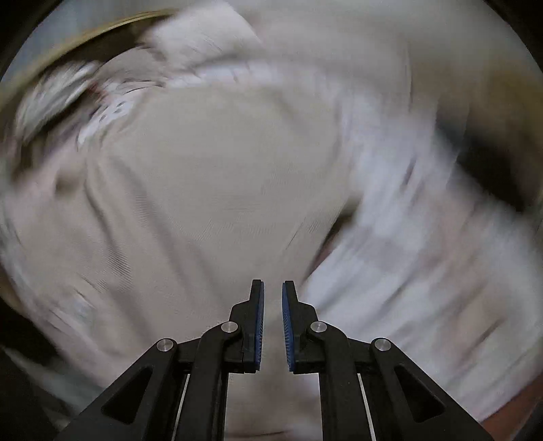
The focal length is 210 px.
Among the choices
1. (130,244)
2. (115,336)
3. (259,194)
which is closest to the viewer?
(115,336)

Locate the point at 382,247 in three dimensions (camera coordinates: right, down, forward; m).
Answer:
(0.137, 0.018, 0.236)

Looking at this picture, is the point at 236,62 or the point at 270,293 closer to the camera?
the point at 270,293

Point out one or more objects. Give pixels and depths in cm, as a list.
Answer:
- pale bedsheet (424,271): 22.1 cm

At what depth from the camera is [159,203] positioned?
23.9cm

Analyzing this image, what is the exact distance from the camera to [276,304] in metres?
0.190

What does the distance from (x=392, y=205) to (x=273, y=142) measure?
0.214 metres

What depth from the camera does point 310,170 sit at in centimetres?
29.5

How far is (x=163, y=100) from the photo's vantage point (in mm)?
411

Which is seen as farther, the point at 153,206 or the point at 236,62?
the point at 236,62

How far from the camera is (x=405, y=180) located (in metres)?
0.315

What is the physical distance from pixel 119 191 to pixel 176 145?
0.124 meters

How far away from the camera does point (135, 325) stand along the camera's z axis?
0.531ft

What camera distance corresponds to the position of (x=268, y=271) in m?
0.208

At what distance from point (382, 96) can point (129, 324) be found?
2.911 ft

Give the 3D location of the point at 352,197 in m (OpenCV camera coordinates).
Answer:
(0.110, -0.049, 0.275)

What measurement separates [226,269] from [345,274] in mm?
125

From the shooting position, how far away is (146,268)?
0.637 ft
